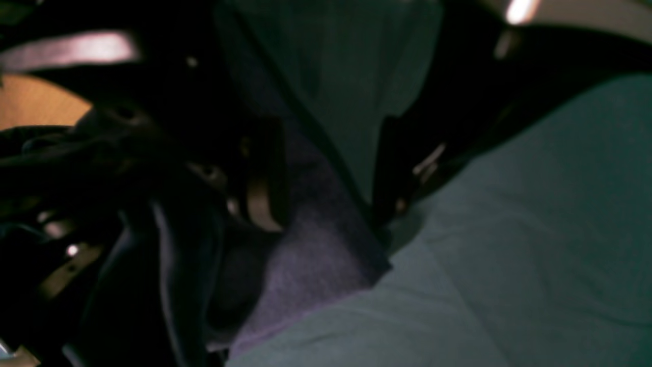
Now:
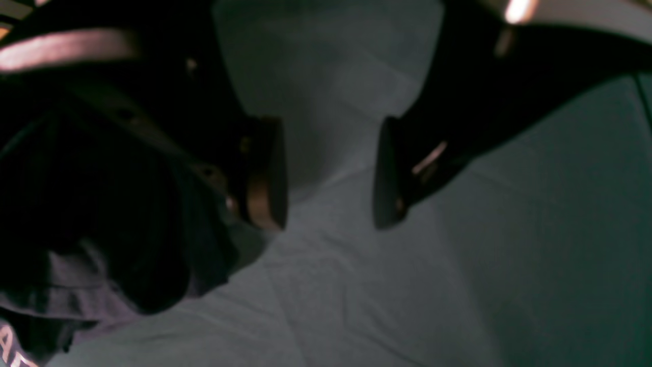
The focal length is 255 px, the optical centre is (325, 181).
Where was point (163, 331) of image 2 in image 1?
[322, 330]
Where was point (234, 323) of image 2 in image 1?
[401, 314]
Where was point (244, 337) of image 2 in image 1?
[419, 330]
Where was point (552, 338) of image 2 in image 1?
out of view
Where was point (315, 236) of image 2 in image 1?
[488, 195]
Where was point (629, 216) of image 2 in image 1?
out of view
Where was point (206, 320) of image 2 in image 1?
[368, 313]
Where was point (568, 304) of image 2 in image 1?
out of view
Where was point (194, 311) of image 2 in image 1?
[351, 303]
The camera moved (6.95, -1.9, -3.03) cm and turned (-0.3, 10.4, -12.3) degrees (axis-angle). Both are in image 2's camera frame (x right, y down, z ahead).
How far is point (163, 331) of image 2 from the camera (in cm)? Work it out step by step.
In image 1: (322, 330)
Lens distortion: too large to triangulate
Depth by eye ≈ 22.1 cm
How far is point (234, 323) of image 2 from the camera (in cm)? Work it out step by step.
In image 1: (401, 314)
Lens distortion: too large to triangulate
Depth by eye ≈ 21.4 cm
